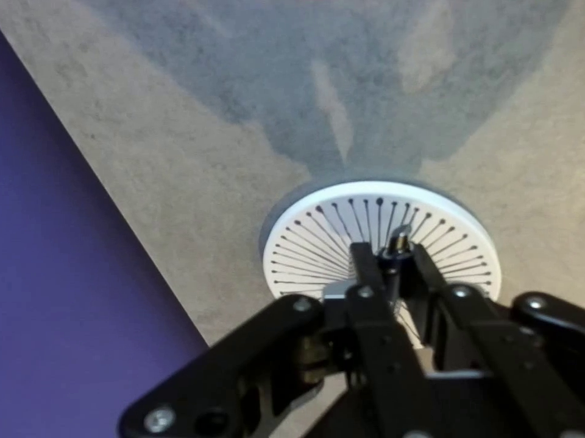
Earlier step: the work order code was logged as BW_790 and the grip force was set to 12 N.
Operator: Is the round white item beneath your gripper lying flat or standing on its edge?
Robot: Lying flat.
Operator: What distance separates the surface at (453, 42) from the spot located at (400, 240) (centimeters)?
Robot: 7.1 centimeters.
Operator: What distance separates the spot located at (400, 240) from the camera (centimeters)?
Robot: 16.9 centimeters.
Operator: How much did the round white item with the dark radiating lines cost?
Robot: I can't tell its price from the photo.
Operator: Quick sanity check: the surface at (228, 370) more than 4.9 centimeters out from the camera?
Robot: Yes.
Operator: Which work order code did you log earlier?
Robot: The work order code I logged was BW_790.
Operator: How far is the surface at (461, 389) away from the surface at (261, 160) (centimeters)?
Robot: 11.4 centimeters.
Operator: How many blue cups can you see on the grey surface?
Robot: None.
